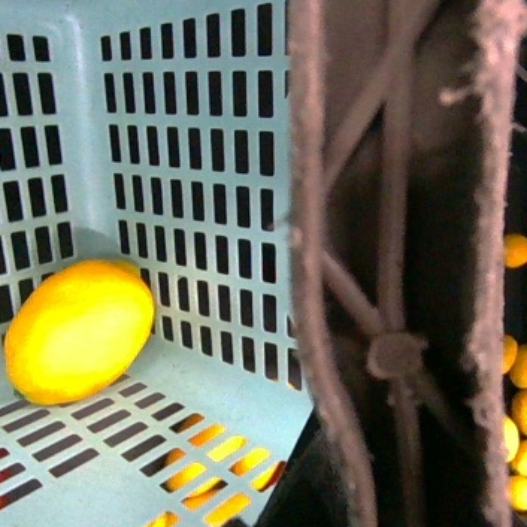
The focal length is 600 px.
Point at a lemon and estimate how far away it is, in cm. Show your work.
Pixel: (78, 330)
Opposite edges: (20, 391), (139, 272)
Size in the image = sqrt((139 - 20)^2 + (391 - 272)^2) = 168 px
Physical size: about 8.3 cm
Distance from the camera = focal length * physical size / size in the image = 600 * 8.3 / 168 = 29.6 cm
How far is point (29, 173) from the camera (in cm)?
29.8
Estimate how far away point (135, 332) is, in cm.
31.7
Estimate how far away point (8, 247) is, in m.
0.299
